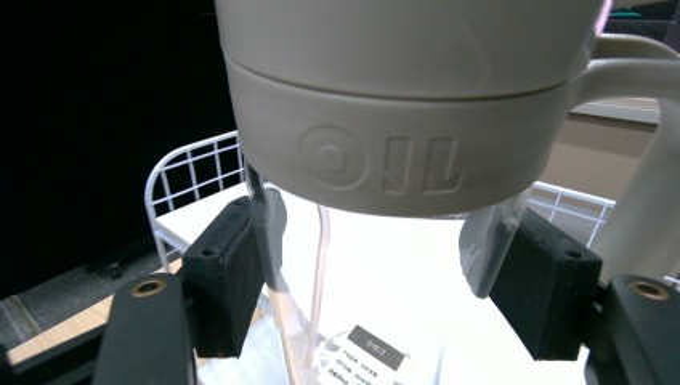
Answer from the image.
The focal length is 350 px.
<question>Estimate the distance from the camera to the spot at (257,350).
a) 741mm b) 397mm</question>
<answer>b)</answer>
<question>which of the spot at (600,186) and the spot at (87,315) does the camera see from farther away
a) the spot at (87,315) b) the spot at (600,186)</question>
<answer>b)</answer>
<question>is the spot at (624,164) more distant from the lens than the spot at (554,302)
a) No b) Yes</question>
<answer>b)</answer>
<question>depth check: the spot at (55,297) beyond the spot at (149,255)?
a) Yes b) No</question>
<answer>b)</answer>
